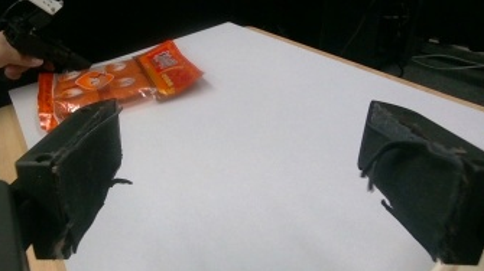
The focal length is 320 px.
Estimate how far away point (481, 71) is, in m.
1.678
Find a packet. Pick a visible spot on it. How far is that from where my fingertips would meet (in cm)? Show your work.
Where the fingertips would meet: at (233, 121), depth ≈ 11.2 cm
Packet: at (155, 75), depth ≈ 54.3 cm
Ahead = object depth - fingertip depth = 54.3 - 11.2 = 43.1 cm
Right of the fingertips ≈ -10.1 cm
Down from the fingertips ≈ -5.4 cm
Straight-line distance = sqrt(ahead^2 + right^2 + down^2) = sqrt(43.1^2 + (-10.1)^2 + (-5.4)^2) = 44.6 cm
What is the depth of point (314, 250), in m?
0.266
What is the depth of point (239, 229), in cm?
28.9
